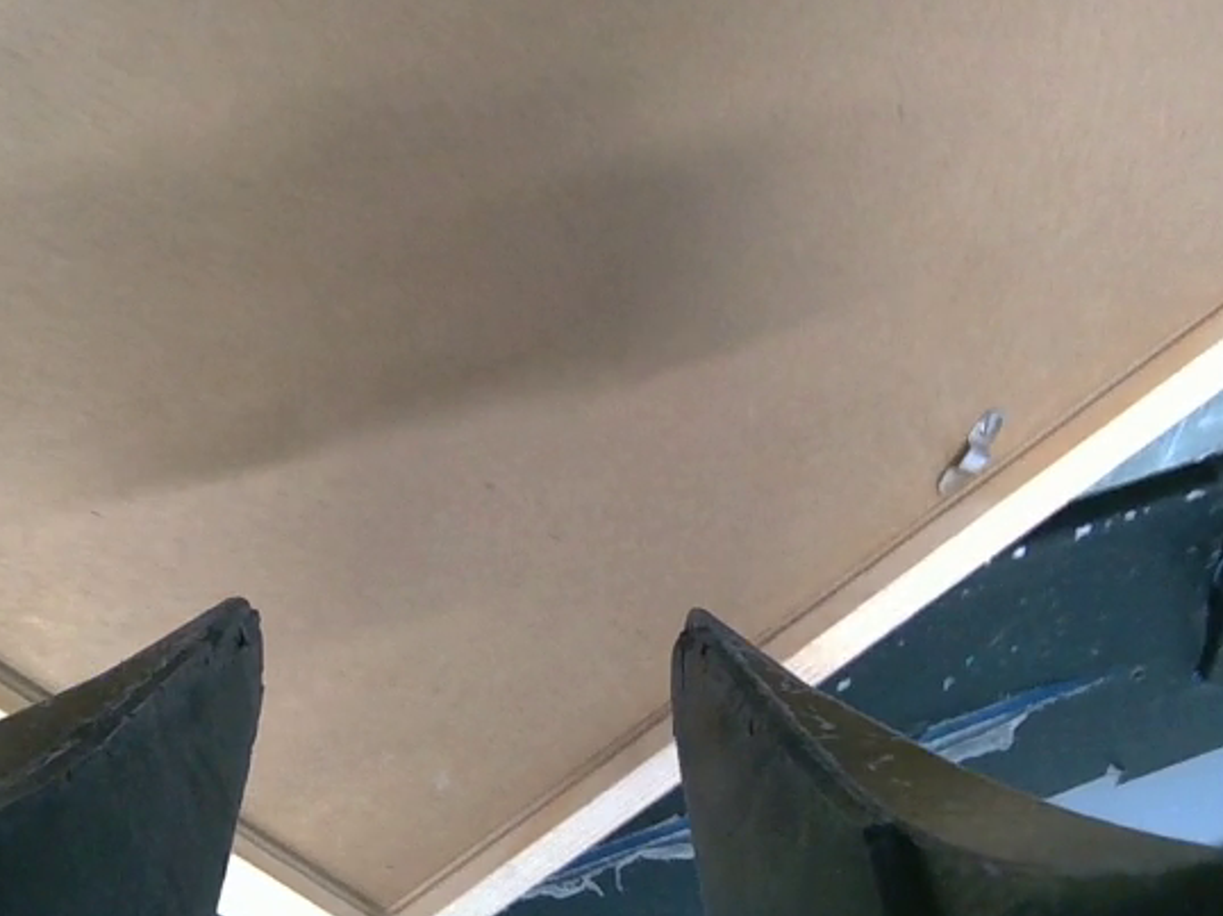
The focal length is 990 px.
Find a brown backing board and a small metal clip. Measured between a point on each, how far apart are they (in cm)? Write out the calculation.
Brown backing board: at (78, 260), depth ≈ 15.4 cm
Small metal clip: at (974, 460), depth ≈ 23.4 cm
Gap in the image plane ≈ 18.2 cm
Depth gap = 23.4 - 15.4 = 8.0 cm
Straight-line distance = √(gap in the image plane² + depth gap²) = √(18.2² + 8.0²) = 19.9 cm
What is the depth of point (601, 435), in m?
0.202
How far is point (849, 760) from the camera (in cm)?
8.6
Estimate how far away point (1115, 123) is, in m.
0.199
